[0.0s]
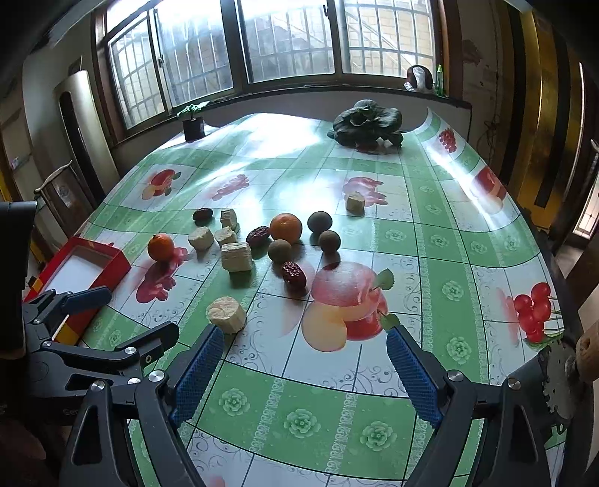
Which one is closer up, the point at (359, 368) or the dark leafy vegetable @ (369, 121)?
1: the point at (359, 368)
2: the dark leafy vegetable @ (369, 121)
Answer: 1
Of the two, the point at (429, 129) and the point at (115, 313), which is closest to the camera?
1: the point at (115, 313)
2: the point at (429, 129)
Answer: 1
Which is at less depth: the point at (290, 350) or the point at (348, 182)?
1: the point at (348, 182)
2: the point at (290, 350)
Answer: 2
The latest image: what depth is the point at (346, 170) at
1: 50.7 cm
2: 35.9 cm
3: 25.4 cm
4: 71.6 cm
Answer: 2
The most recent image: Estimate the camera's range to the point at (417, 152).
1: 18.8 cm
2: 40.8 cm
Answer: 2
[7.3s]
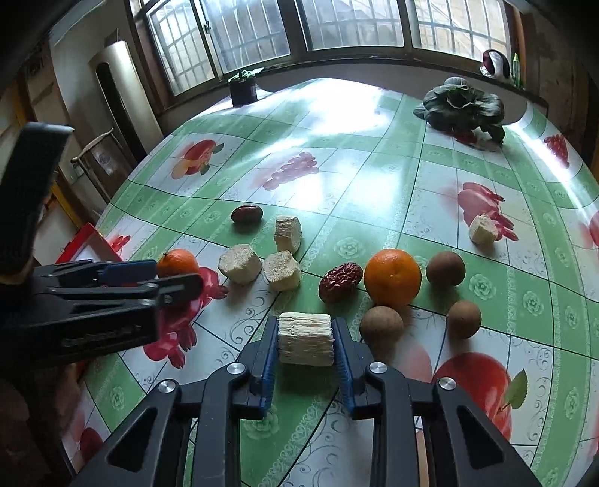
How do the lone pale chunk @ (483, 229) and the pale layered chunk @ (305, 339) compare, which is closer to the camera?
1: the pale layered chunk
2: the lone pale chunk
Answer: 1
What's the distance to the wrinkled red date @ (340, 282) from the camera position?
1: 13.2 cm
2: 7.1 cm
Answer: 1
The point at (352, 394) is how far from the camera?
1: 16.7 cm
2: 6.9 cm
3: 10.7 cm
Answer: 2
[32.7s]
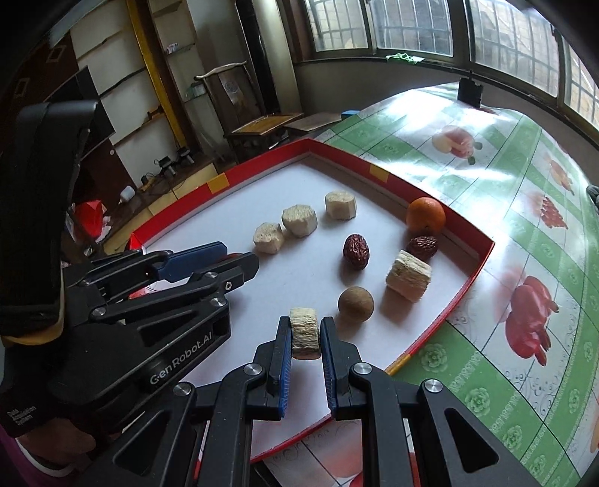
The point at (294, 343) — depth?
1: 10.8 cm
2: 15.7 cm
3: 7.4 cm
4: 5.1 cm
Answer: 1
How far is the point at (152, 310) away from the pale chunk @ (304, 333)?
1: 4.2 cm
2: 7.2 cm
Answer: 2
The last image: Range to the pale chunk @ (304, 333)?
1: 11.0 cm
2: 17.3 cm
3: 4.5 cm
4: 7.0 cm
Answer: 1
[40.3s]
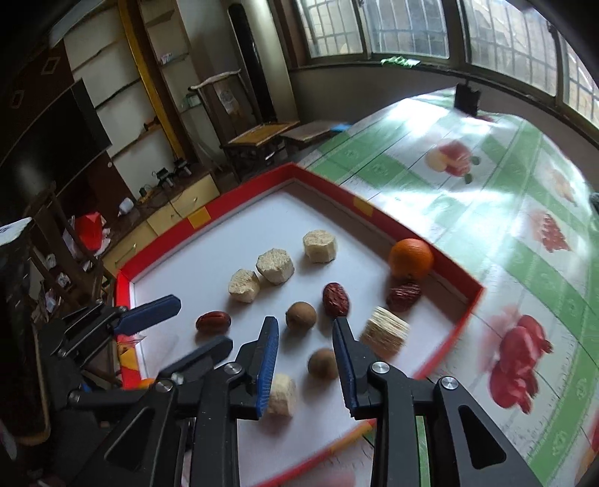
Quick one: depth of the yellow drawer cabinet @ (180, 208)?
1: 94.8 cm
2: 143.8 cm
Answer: 2
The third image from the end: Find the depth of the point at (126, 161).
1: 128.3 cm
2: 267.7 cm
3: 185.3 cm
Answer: 1
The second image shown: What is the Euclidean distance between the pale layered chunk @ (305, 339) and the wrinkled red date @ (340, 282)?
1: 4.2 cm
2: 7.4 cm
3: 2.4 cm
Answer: 1
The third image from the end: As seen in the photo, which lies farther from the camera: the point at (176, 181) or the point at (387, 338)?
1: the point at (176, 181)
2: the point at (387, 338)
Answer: 1
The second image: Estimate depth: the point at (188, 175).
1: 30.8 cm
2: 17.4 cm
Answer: 1
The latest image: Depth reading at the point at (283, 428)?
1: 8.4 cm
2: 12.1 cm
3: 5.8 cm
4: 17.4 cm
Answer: 2
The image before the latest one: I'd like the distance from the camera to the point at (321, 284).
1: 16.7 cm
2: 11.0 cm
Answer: 1
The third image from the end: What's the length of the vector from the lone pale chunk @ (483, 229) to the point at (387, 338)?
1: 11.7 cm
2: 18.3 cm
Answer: 1
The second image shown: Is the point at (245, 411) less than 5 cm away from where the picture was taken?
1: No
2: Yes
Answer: 1
